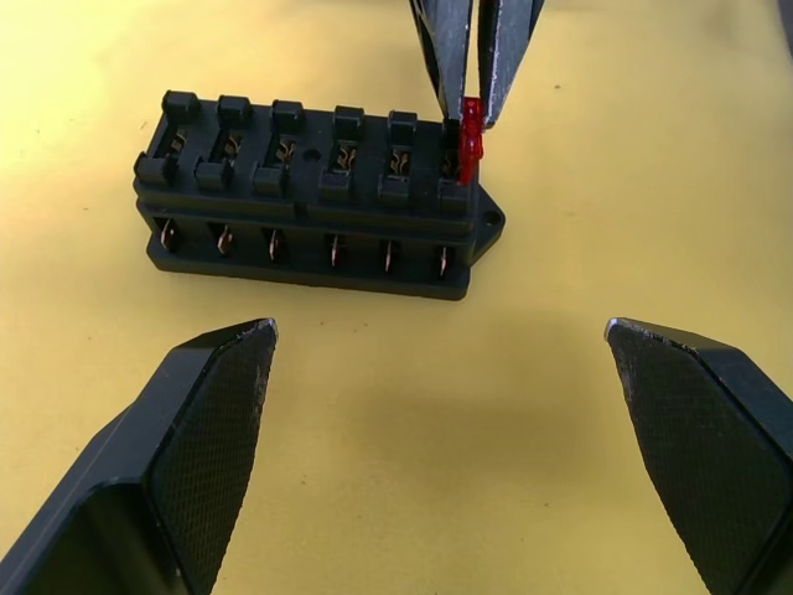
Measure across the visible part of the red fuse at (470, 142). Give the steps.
True size ≈ 1.9 cm
Opposite edges: (470, 97), (470, 179)
Size in pixels = 179 − 97 = 82 px
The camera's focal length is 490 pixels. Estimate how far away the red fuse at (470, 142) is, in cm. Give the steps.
Distance = focal length × true size / size in pixels = 490 × 1.9 / 82 = 11.4 cm
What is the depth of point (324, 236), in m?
0.130
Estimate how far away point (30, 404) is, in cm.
12.1
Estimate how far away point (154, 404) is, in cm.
6.4
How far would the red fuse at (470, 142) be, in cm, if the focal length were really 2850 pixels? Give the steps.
Distance = focal length × true size / size in pixels = 2850 × 1.9 / 82 = 66.0 cm
